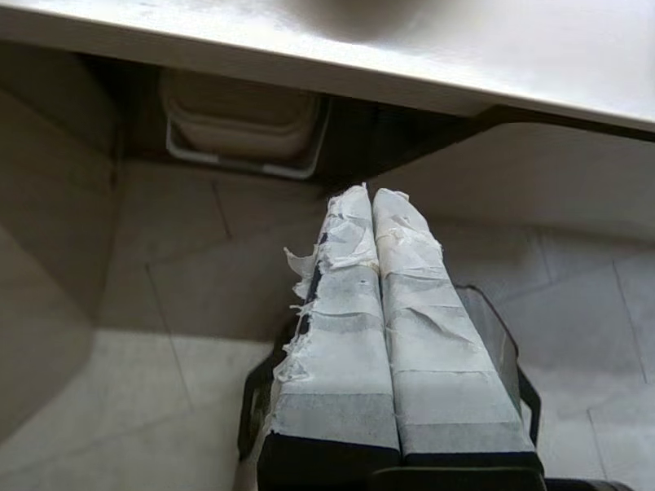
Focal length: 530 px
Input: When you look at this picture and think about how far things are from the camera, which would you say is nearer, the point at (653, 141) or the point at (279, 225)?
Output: point at (653, 141)
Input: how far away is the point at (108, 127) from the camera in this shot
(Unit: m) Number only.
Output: 0.94
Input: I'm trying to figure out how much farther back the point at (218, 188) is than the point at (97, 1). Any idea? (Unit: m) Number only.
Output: 0.90
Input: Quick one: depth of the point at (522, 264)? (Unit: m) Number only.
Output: 1.28
